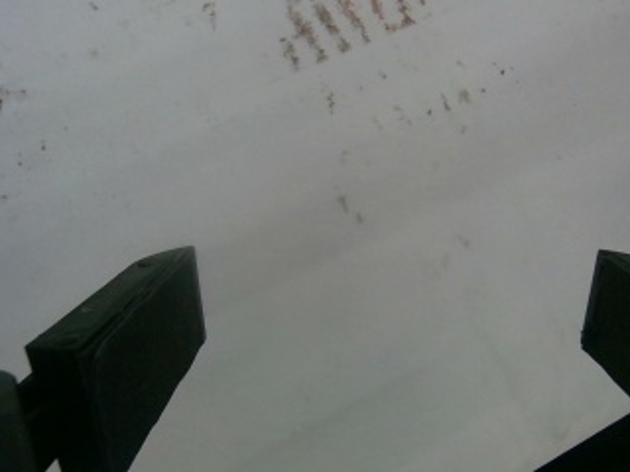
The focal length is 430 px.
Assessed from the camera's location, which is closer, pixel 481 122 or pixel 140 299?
pixel 140 299

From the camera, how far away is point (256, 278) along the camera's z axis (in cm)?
18.9

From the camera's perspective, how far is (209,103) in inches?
7.25

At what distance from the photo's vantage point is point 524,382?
8.03 inches

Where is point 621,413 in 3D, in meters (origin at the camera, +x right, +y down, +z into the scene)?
(0.160, 0.093, 0.210)

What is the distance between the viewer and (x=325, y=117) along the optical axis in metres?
0.189

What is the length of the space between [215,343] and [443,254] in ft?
0.363

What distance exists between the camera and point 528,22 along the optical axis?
0.643 feet

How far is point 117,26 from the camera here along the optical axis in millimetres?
180

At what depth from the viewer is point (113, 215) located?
18.3cm

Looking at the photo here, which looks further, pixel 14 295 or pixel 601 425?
pixel 601 425

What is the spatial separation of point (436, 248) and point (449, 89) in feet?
0.244

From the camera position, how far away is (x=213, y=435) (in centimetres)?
19.1

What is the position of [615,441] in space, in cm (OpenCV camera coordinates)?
(15.8, 10.8, 21.1)

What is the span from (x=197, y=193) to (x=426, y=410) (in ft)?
0.475

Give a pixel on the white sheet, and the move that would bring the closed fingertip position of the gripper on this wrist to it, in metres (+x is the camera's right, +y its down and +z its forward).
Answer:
[424, 295], offset (0.033, 0.021, 0.085)

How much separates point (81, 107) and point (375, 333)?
0.515 feet
